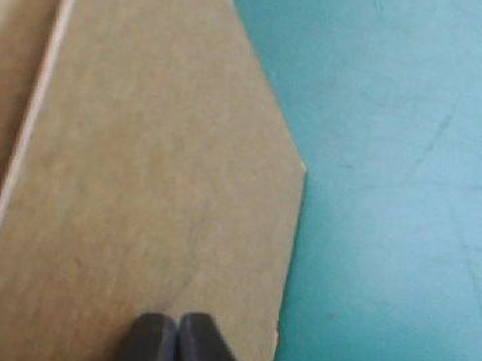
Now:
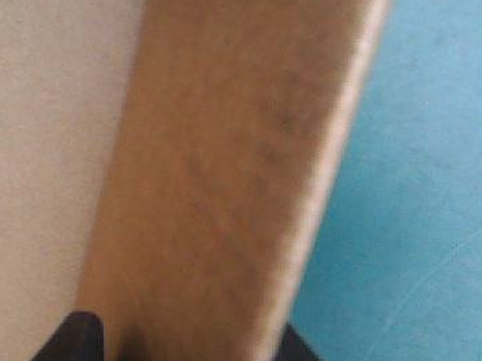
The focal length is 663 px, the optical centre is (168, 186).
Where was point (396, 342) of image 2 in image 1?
[318, 1]
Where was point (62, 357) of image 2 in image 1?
on the gripper
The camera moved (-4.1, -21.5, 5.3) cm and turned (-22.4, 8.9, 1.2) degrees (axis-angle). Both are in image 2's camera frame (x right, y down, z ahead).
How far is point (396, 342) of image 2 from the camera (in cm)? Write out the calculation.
Match in image 1: (318, 1)
Lens distortion: small
Without the rotation = (318, 1) rotated by (22.4, -8.9, -1.2) degrees = (224, -325)
Disparity in y = -325 - 342 = -667 px
Pixels from centre = -325 - 186 = -511 px
Depth = (focal length × move down - pixels from centre × move ahead) / disparity = (663 × (-21.5) - (-511) × 5.3) / (-667) = (-14254.5 - (-2708.3)) / (-667) = -11546.2 / (-667) = 17.3 cm
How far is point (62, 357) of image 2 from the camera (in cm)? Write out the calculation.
Match in image 1: it moves with the camera, so can't triangulate
Estimated depth ≈ 9.9 cm
